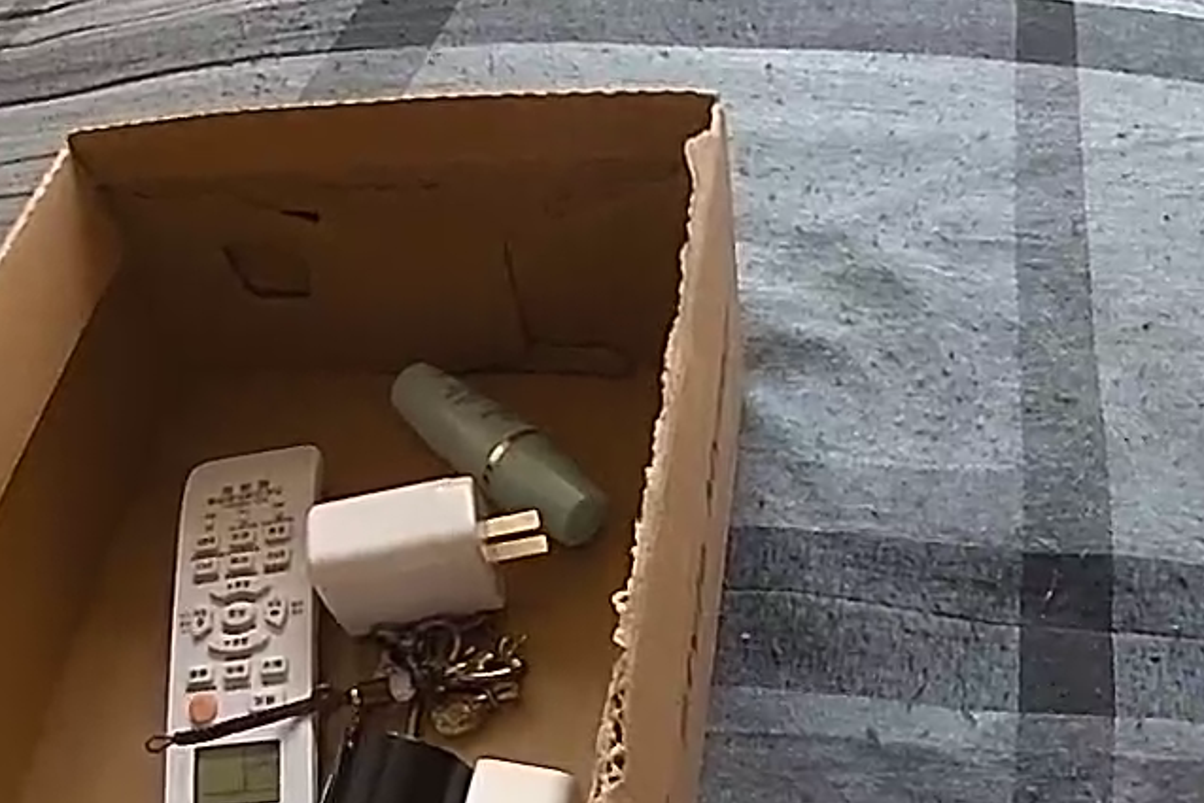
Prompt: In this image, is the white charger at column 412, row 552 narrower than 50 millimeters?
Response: yes

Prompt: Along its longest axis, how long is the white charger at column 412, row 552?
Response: 68 millimeters

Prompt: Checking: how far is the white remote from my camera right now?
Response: 337 millimeters

